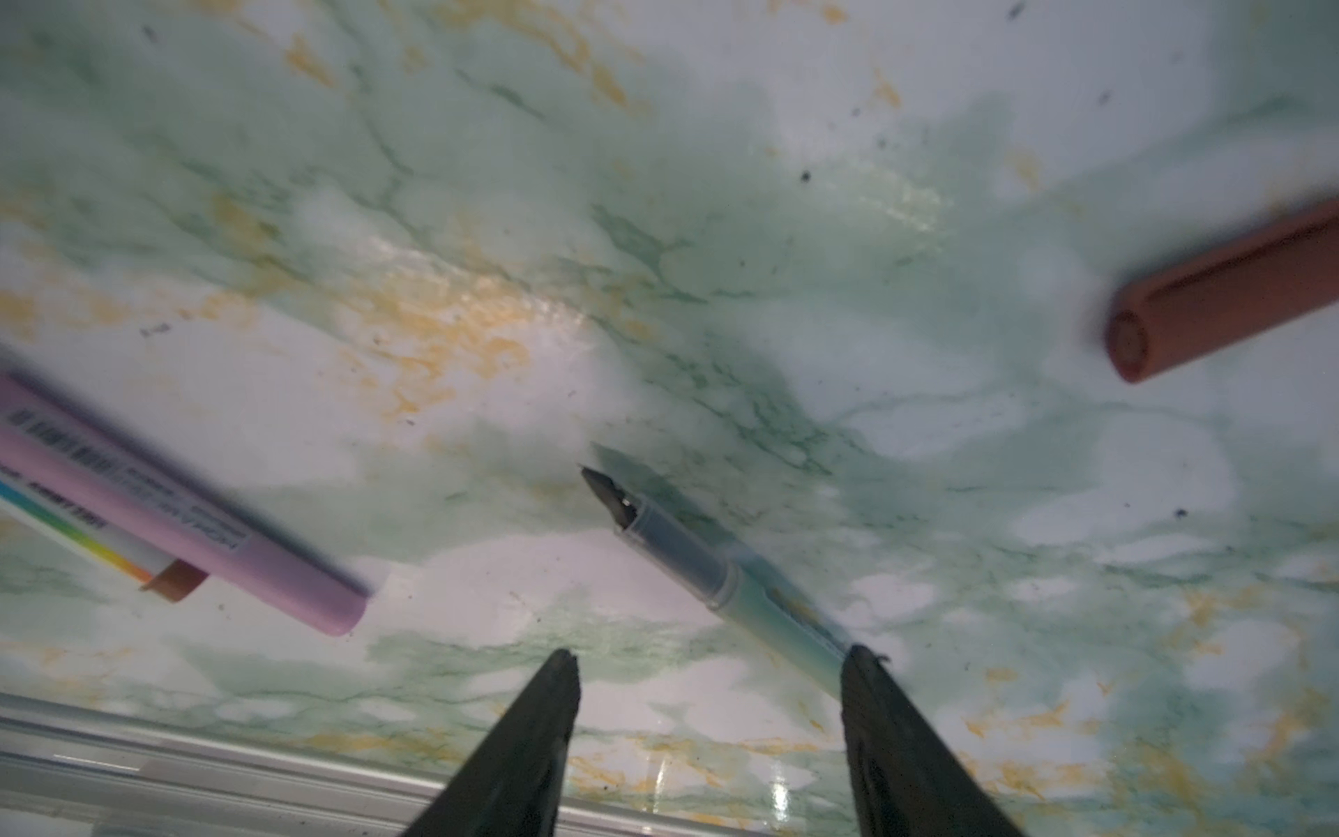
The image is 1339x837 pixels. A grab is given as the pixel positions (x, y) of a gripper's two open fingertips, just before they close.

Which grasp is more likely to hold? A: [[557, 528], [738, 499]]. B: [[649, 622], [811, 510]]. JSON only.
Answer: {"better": "B", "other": "slips"}

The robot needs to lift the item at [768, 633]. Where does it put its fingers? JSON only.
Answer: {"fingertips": [[686, 611], [789, 552]]}

